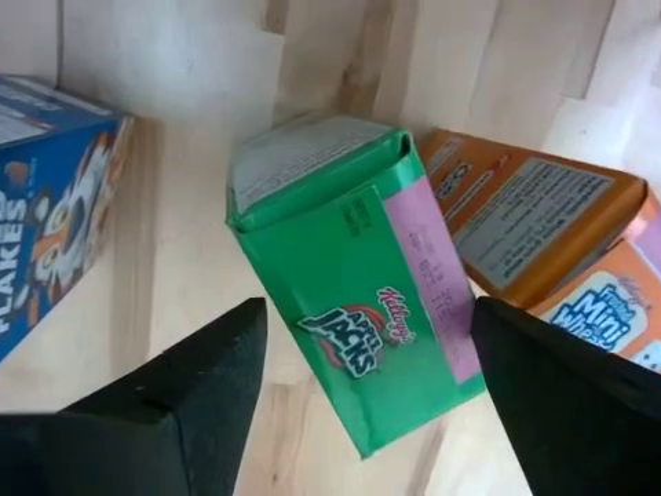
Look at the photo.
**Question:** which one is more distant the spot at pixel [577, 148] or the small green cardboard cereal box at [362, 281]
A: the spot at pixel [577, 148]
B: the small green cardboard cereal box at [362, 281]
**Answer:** A

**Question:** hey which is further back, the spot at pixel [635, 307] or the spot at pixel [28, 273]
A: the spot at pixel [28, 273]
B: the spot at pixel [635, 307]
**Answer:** A

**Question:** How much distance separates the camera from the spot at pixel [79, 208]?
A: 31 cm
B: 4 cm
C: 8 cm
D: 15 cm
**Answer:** D

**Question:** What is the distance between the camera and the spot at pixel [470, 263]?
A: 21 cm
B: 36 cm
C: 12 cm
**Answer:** C

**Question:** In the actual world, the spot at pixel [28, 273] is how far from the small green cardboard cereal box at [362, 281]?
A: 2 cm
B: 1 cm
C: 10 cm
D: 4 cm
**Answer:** C

